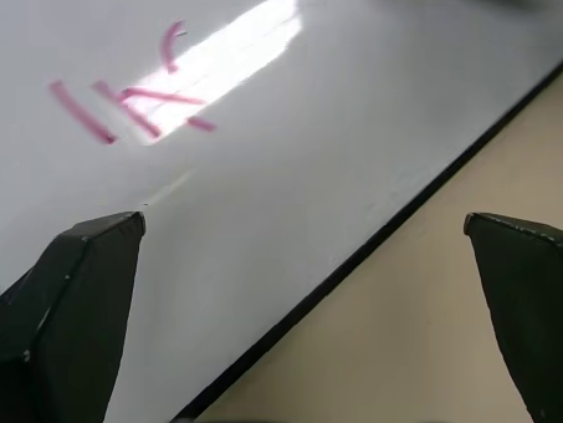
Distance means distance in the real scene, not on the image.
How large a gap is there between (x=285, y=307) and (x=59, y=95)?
3.72 inches

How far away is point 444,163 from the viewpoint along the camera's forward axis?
0.195 metres

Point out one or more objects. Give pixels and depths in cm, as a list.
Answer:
- drawings [138, 103]: 15.0 cm

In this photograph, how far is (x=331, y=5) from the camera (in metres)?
0.184

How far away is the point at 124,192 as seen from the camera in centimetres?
14.4

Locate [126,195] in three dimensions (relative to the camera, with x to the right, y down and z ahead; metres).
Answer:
(-0.046, -0.005, 0.144)

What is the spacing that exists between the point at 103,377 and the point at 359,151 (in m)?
0.126

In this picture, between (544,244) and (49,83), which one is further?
(49,83)

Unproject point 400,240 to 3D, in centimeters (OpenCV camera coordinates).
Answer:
(4.4, 1.1, 18.2)

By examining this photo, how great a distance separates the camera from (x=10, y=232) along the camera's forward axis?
0.428 feet

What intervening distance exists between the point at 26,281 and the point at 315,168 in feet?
0.384

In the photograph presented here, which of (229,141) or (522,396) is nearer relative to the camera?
(522,396)

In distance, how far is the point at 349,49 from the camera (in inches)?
7.26

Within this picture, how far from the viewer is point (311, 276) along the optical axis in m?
0.164

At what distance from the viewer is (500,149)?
207 mm

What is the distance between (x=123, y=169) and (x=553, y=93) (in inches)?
7.52

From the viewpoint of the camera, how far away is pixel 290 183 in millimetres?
167

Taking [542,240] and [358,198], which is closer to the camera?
[542,240]
